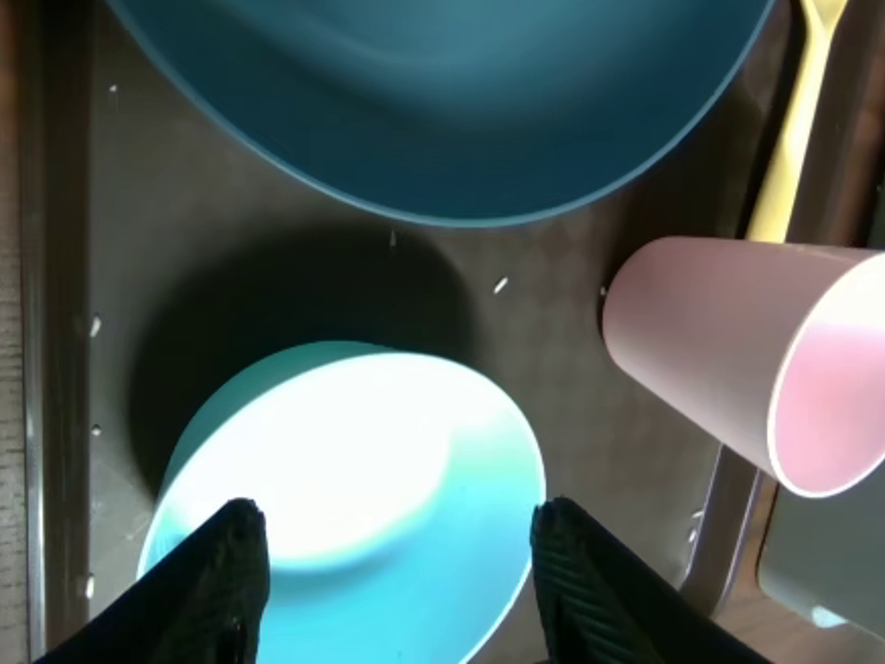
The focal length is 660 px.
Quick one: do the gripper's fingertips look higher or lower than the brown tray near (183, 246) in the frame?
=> In the frame, the gripper's fingertips appear lower than the brown tray near (183, 246).
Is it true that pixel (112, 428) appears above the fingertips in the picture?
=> Yes.
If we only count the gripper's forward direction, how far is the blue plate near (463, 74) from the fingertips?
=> 14.1 centimetres more.
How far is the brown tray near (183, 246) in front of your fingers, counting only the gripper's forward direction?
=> The brown tray near (183, 246): 10.3 centimetres.
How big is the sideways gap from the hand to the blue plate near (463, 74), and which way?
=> Estimate: 2.1 centimetres to the right.
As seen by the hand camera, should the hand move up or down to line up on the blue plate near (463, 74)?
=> It's up.
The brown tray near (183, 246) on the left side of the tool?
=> yes
